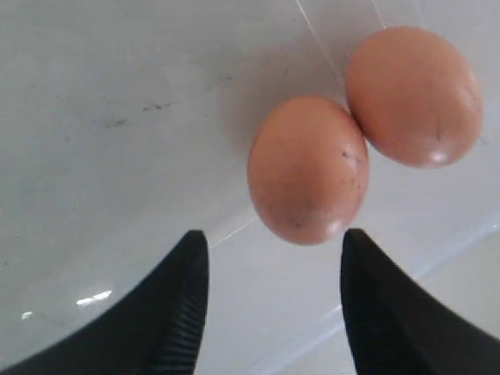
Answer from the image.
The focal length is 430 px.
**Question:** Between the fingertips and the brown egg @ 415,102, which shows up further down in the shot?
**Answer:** In the shot, the fingertips appear further down.

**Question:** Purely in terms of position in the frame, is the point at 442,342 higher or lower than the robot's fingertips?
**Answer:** In the frame, the point at 442,342 appears lower than the robot's fingertips.

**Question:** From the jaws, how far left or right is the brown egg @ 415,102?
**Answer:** Looks like 4.3 centimetres to the right.

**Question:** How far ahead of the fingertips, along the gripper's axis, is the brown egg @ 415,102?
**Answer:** Roughly 3.0 centimetres.

